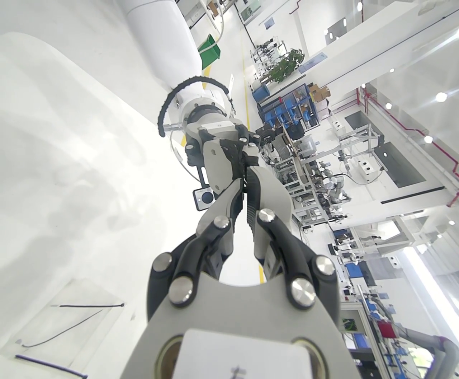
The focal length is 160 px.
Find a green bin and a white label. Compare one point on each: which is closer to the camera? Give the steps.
Green bin: pixel (212, 54), depth ≈ 224.4 cm
White label: pixel (208, 354), depth ≈ 4.4 cm
Depths: 4.4 < 224.4
Answer: white label
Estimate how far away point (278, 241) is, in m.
0.08
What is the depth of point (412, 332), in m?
2.09
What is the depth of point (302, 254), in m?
0.07
